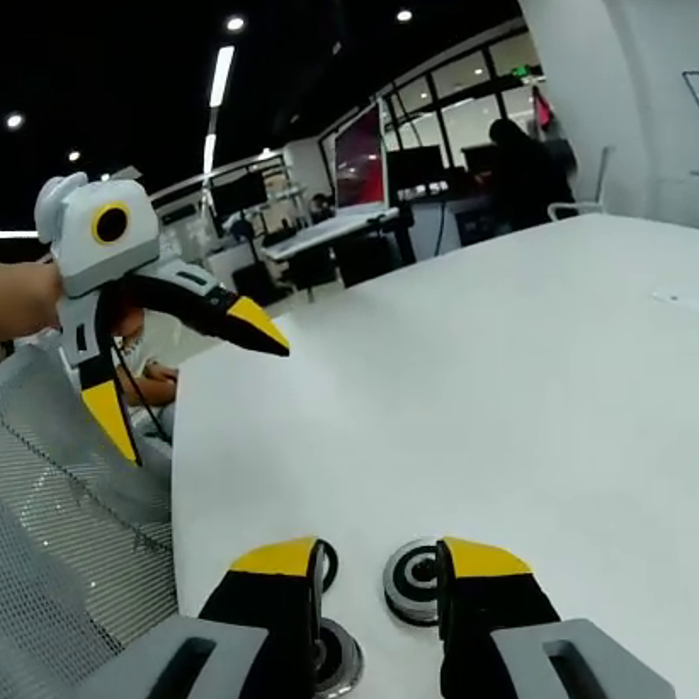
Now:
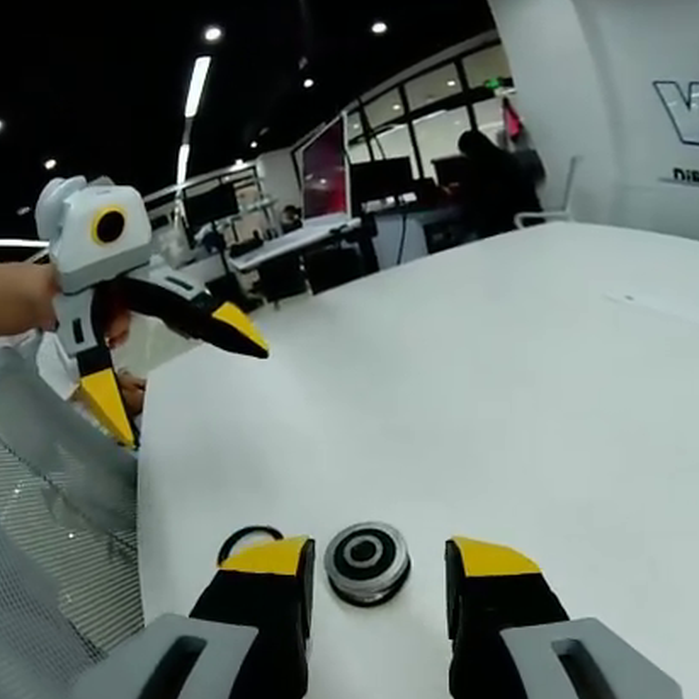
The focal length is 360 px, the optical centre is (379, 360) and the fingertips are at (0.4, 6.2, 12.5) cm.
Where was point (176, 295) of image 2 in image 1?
[188, 290]
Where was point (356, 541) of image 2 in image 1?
[418, 559]
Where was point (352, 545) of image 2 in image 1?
[414, 562]
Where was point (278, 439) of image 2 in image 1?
[312, 440]
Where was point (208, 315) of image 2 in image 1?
[223, 312]
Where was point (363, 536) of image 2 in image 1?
[424, 554]
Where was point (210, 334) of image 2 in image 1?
[226, 331]
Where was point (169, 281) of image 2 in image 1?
[180, 276]
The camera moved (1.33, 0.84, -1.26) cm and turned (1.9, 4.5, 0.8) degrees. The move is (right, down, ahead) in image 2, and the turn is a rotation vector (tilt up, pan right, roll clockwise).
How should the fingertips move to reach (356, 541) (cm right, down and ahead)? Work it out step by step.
In image 1: (418, 559)
Lens distortion: too large to triangulate
Estimated depth: about 16.3 cm
Right of the camera: about -1.2 cm
Down from the camera: about 9.0 cm
Offset = (right, down, depth) - fingertips = (-1.2, 9.0, 16.3) - (0.4, 6.2, 12.5) = (-1.6, 2.8, 3.8) cm
Is that point where the fingertips would close? no
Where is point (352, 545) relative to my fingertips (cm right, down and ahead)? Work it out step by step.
In image 1: (414, 562)
Lens distortion: too large to triangulate
Estimated depth: about 16.1 cm
Right of the camera: about -1.3 cm
Down from the camera: about 9.1 cm
Offset = (right, down, depth) - fingertips = (-1.3, 9.1, 16.1) - (0.4, 6.2, 12.5) = (-1.7, 2.9, 3.6) cm
Is that point where the fingertips would close? no
